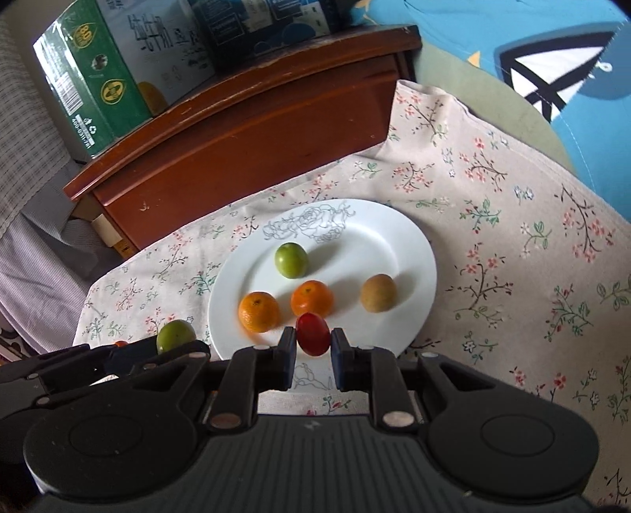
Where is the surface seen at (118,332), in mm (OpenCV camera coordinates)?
(-252, 87, 315)

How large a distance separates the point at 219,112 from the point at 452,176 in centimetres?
26.8

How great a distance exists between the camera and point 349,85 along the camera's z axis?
0.965 feet

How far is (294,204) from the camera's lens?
0.355 meters

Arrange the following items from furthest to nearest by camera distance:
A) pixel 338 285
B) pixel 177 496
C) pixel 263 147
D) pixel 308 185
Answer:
pixel 308 185 → pixel 263 147 → pixel 338 285 → pixel 177 496

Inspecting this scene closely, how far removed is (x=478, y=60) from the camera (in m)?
0.171

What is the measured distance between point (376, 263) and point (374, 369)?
0.176 metres

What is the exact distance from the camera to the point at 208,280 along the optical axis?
0.316 metres

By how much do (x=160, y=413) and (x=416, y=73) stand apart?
1.310 feet

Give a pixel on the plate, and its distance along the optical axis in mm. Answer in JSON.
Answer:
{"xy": [414, 253], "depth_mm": 236}

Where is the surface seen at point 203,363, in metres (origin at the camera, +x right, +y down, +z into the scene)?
(-0.035, 0.031, 0.087)

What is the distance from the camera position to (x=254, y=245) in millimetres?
309

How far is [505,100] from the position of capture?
0.167 m

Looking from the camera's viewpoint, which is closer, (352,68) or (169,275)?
(352,68)

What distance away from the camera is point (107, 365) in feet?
0.500

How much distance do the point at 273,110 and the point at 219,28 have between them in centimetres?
30.9

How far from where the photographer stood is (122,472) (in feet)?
0.113

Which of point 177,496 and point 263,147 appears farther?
point 263,147
